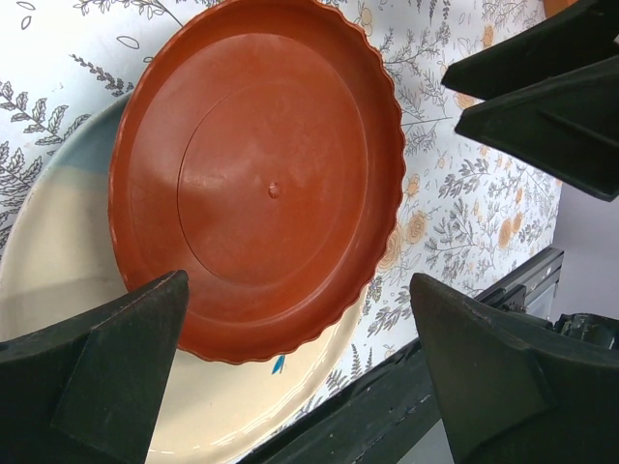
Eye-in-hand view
<question>What's the distance from my viewpoint to the spot at pixel (64, 217)?
a) 291 mm
b) 142 mm</question>
<answer>b</answer>
<question>Give the depth of the spot at pixel (22, 217) relative to the camera.
a) 62 mm
b) 128 mm</question>
<answer>b</answer>
<question>Which has the lower depth value, the spot at pixel (427, 413) or the spot at pixel (288, 441)?
a) the spot at pixel (288, 441)
b) the spot at pixel (427, 413)</question>
<answer>a</answer>
<question>What's the depth of the spot at pixel (343, 348) in this frame?
a) 144 mm
b) 478 mm
c) 263 mm
d) 79 mm</question>
<answer>c</answer>
<question>I need to know which is nearer the camera, the spot at pixel (488, 371) or the spot at pixel (84, 63).
a) the spot at pixel (488, 371)
b) the spot at pixel (84, 63)</question>
<answer>a</answer>
